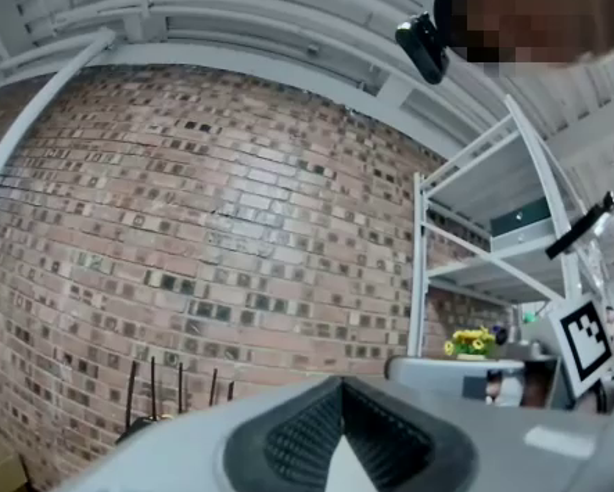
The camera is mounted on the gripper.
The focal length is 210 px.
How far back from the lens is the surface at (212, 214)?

73.6 centimeters

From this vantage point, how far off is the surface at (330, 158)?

94.6 centimeters

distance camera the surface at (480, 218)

97.1 centimeters

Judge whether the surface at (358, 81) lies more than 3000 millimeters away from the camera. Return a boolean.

false

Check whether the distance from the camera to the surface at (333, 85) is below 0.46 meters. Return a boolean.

false

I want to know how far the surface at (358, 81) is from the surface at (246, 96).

99.9 centimeters

